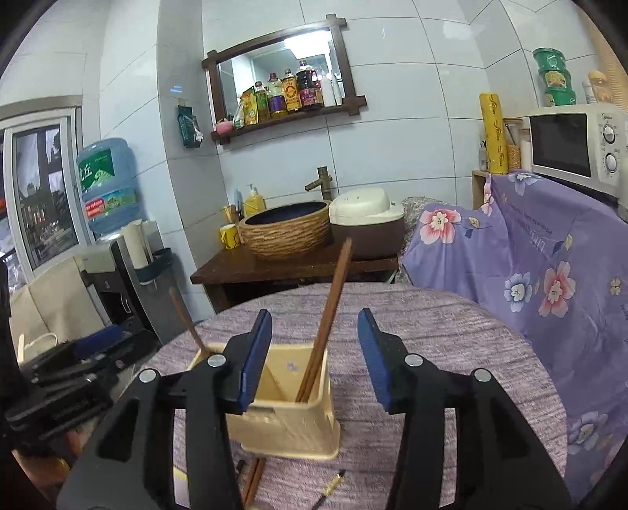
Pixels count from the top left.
Q1. How do the spoon handle @ (188, 326) and pixel (124, 192) compare, which is closer to the camera?
A1. The spoon handle @ (188, 326)

Q2. Compute the depth difference, pixel (234, 242) minus the holder @ (291, 416). (in millimetres)
A2. 971 millimeters

Q3. Pixel (412, 396) — depth? (in millimetres)
A3. 62 millimeters

Q4. What's the as-the-crow-flies distance from the holder @ (291, 416) to the spoon handle @ (188, 326)? (in millimetres)
A4. 143 millimeters

Q5. Could you estimate how far pixel (338, 166) is from the camera? (in millimetres)
A5. 1093 millimeters

Q6. Estimate the camera's range to pixel (491, 243). (in millimetres)
A6. 640 millimeters

